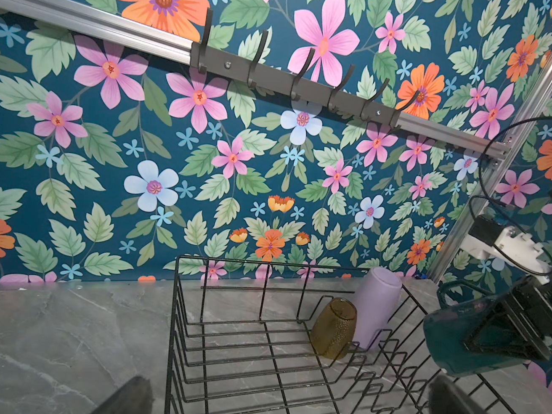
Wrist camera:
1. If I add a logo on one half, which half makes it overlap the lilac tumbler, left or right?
right
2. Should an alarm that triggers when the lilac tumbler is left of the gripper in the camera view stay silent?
yes
